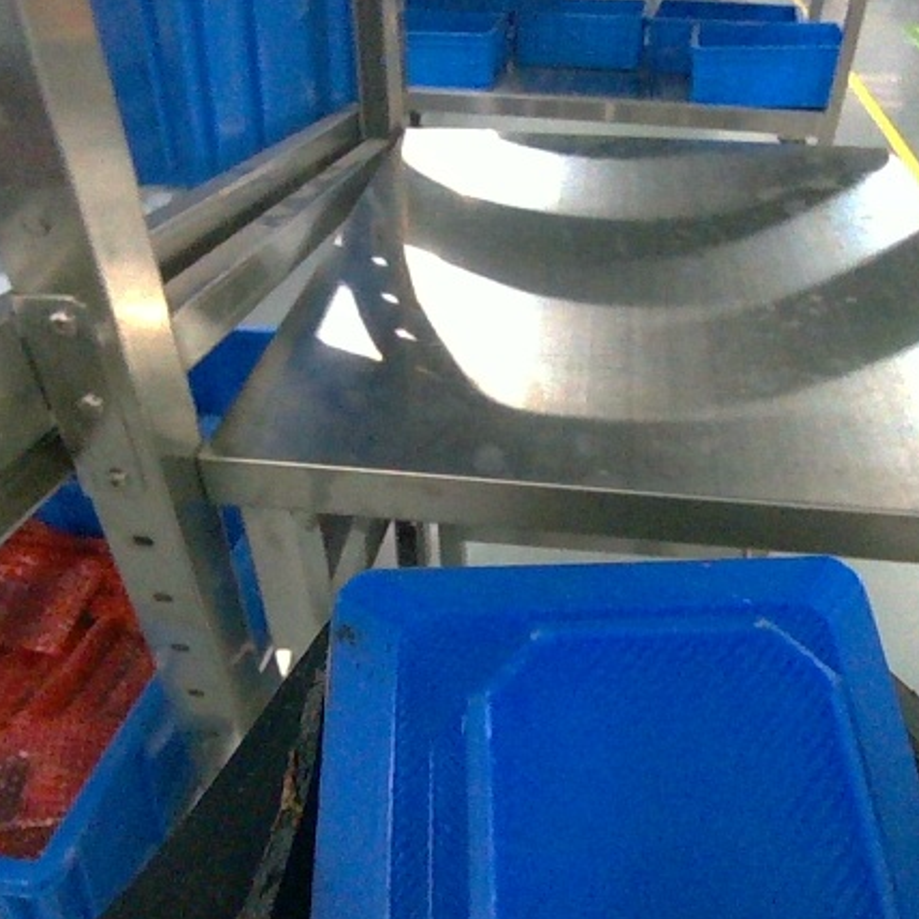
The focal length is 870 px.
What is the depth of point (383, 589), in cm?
7.5
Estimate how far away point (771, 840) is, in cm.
6.6
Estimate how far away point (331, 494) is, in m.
0.513
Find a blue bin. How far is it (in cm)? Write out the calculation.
Pixel: (621, 769)
Opposite edges: (323, 747), (909, 747)
Size in the image = 909 - 323 = 586 px
True size ≈ 4.6 cm
Depth = focal length · true size / size in the image = 870 · 4.6 / 586 = 6.8 cm
